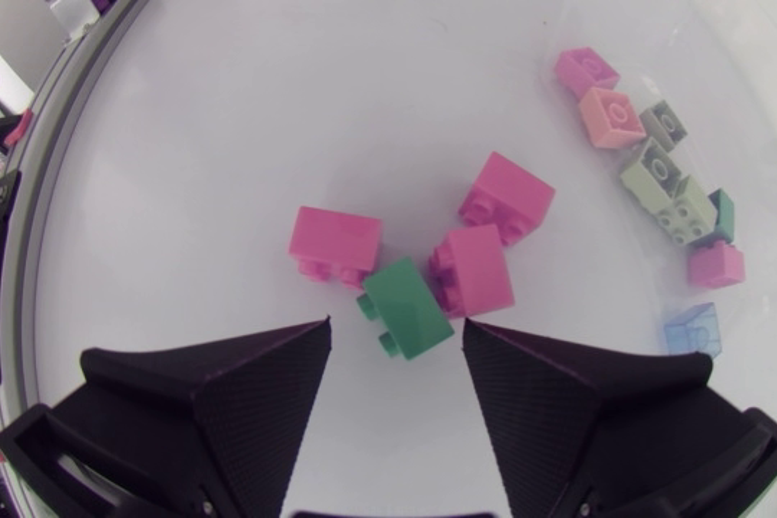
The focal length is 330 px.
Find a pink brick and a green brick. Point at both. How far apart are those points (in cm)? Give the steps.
Pink brick: at (508, 200), depth ~ 12.3 cm
Green brick: at (396, 301), depth ~ 10.9 cm
Gap across the image ~ 5.7 cm
Depth gap = 12.3 - 10.9 = 1.4 cm
Distance = sqrt(gap across the image**2 + depth gap**2) = sqrt(5.7**2 + 1.4**2) = 5.9 cm
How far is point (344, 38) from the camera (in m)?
0.18
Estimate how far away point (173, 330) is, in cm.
12.9
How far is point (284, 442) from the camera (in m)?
0.07
